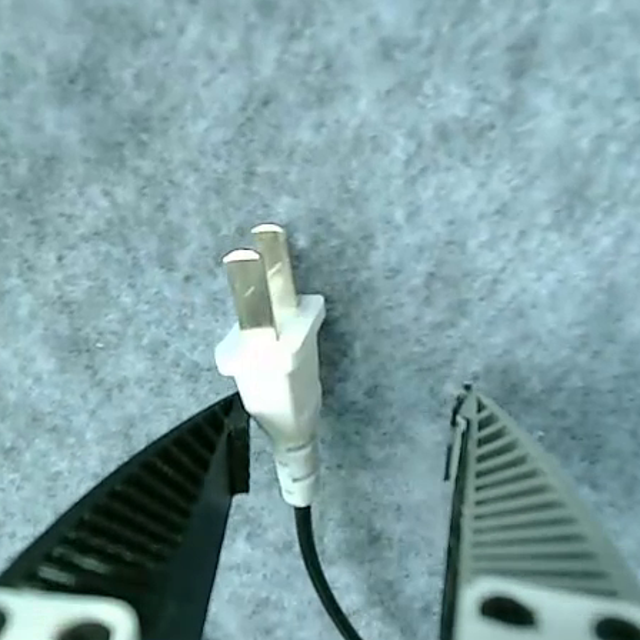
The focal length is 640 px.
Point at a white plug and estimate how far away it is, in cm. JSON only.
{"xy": [270, 353], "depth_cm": 11.1}
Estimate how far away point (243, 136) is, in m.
0.111
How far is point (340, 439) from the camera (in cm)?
13.8
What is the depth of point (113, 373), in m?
0.133
